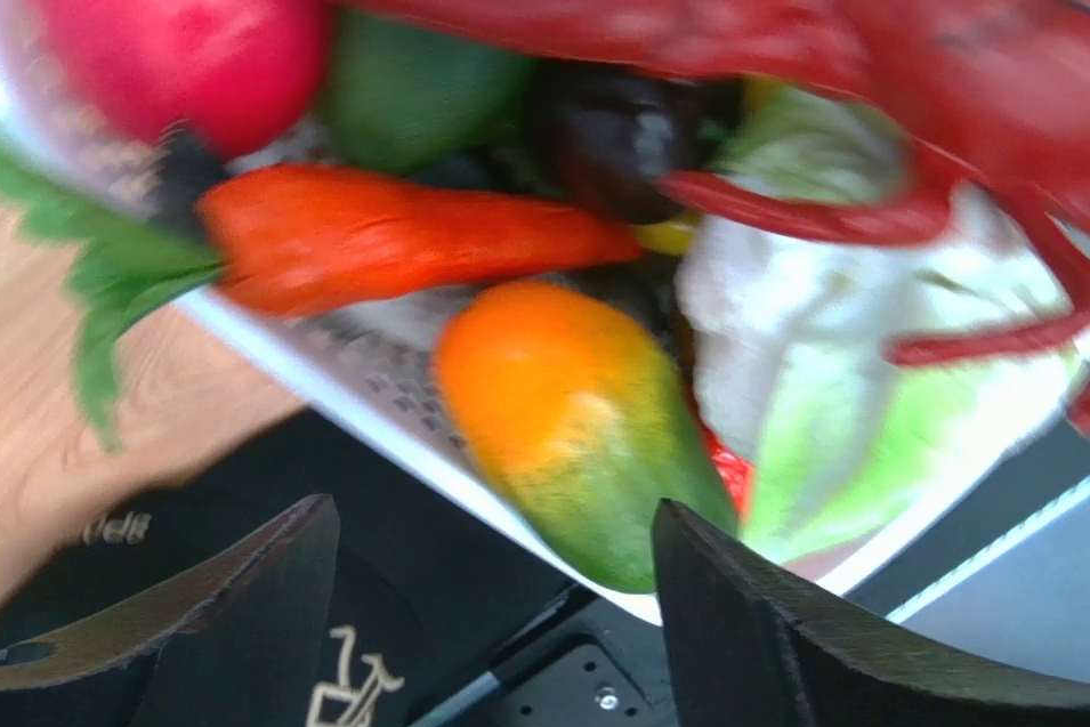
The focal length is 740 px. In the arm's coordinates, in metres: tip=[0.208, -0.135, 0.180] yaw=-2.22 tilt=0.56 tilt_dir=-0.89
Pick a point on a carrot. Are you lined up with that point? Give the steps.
Carrot: pixel (332, 235)
Spot straight below the gripper: (461, 405)
Gap right in the image ≈ -0.032 m
Gap up in the image ≈ 0.049 m
Image right, in the arm's axes = (cos(yaw), sin(yaw)) = (cos(-2.22), sin(-2.22)) = (-0.605, -0.797)
Image up, in the arm's axes = (-sin(yaw), cos(yaw)) = (0.797, -0.605)
Move = gap right × image right + gap up × image up = -0.032 × (-0.605, -0.797) + 0.049 × (0.797, -0.605) = (0.058, -0.004) m
Goal = tip + move = (0.208, -0.135) + (0.058, -0.004) = (0.266, -0.139) m
Length of the move = √(0.058² + (-0.004)²) = 0.058 m
Lined up (within 0.02 m)? 0.058 ≥ 0.02, so no
